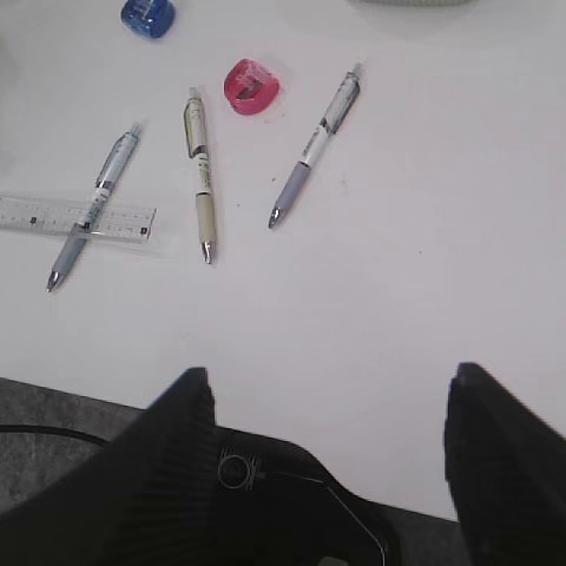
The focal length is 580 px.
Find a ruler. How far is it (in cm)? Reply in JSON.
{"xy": [4, 211], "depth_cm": 47.4}
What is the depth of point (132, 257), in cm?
44.9
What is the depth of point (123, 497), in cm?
7.3
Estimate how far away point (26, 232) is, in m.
0.468
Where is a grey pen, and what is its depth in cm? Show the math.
Pixel: (349, 89)
Opposite edges: (271, 228), (361, 69)
Size in the image = √((361 − 271)² + (228 − 69)²) = 183 px
True size ≈ 14.8 cm
Depth = focal length × true size / size in the image = 580 × 14.8 / 183 = 46.9 cm
